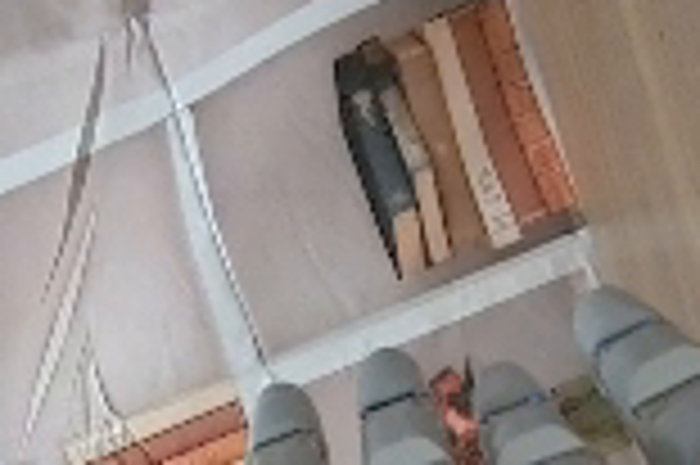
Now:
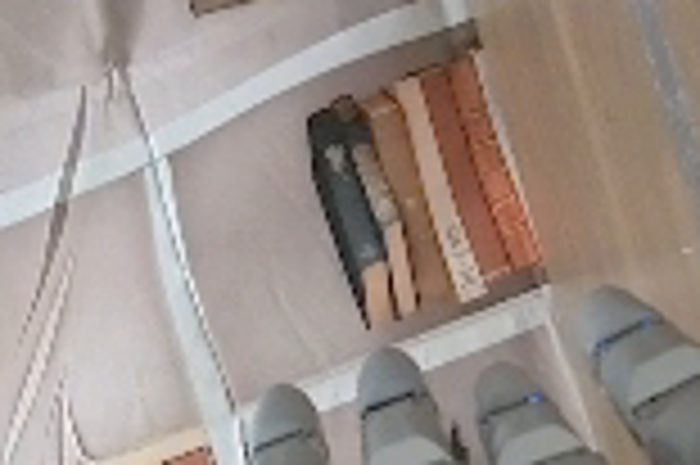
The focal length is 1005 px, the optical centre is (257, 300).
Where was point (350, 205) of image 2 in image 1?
[378, 151]
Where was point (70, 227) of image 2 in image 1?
[92, 182]
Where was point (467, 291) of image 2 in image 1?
[501, 237]
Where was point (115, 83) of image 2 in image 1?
[134, 33]
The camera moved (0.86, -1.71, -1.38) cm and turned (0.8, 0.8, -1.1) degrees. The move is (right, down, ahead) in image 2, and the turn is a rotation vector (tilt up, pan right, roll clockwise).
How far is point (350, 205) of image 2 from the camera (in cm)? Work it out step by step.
In image 1: (378, 151)
Lens distortion: small, but non-square pixels can throw off triangulation
Depth: about 57.6 cm
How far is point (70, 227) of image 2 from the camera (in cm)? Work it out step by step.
In image 1: (92, 182)
Lens distortion: small, but non-square pixels can throw off triangulation
Depth: about 61.1 cm
